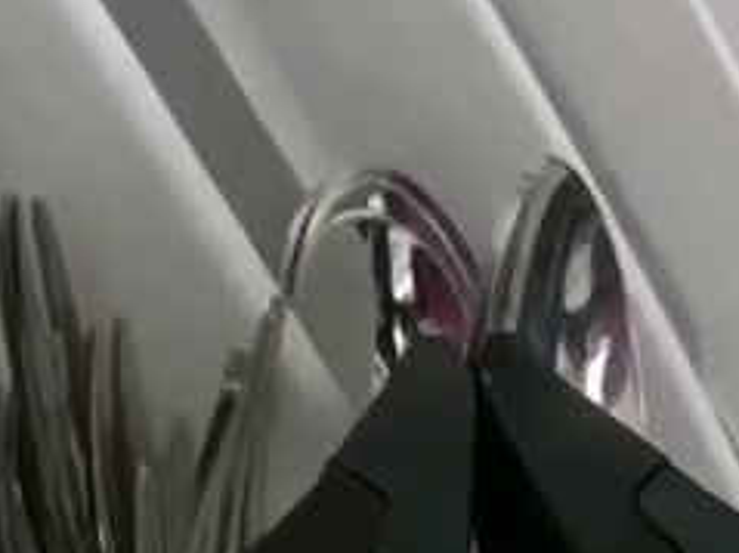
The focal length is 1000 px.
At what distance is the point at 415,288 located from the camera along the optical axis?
0.134 metres

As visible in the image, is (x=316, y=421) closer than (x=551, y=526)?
No

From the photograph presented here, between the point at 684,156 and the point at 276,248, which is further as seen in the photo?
the point at 684,156

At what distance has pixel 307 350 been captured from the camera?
0.106 metres

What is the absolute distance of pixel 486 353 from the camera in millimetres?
101

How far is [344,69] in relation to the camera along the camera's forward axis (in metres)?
0.156

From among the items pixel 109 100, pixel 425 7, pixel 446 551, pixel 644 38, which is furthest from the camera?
pixel 644 38

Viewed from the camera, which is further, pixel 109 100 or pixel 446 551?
pixel 109 100

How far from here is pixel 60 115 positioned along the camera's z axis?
0.341 ft

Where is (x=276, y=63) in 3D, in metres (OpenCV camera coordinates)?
(-0.015, -0.035, 0.162)

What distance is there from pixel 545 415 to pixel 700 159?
129 millimetres

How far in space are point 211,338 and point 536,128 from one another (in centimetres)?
6.2

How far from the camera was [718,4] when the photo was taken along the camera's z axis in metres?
0.237

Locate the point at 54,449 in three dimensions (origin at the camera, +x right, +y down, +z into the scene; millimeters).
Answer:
(-35, 19, 112)

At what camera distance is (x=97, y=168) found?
0.343ft

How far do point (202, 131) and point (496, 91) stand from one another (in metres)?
0.045

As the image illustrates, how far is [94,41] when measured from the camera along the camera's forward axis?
0.330 feet

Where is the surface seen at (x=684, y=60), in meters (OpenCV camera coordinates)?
(0.061, -0.042, 0.190)

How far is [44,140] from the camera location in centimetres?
10.6

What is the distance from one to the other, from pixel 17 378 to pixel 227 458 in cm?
2.6

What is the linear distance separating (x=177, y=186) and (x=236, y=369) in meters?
0.020

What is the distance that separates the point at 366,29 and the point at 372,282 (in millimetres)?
43

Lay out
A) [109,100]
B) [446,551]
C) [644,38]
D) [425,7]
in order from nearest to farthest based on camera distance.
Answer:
1. [446,551]
2. [109,100]
3. [425,7]
4. [644,38]
